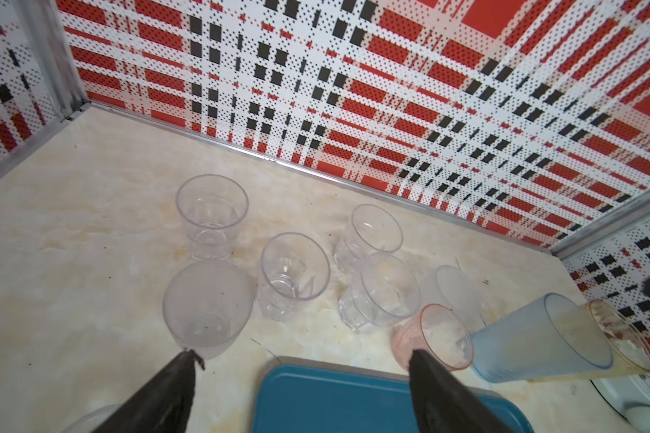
Q: Relative to the gripper, how far over to the left or right is the dark teal tray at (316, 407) (m)? Format: JSON Count right as positive.
A: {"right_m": 0.017}
Q: Does the hand have to go higher or lower in its camera image to point at the dark teal tray? Format: JSON
A: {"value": "down"}
Q: How far ahead of the fingertips is the dark teal tray, measured along the gripper's pointing direction (m)? Format: JSON
A: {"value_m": 0.105}
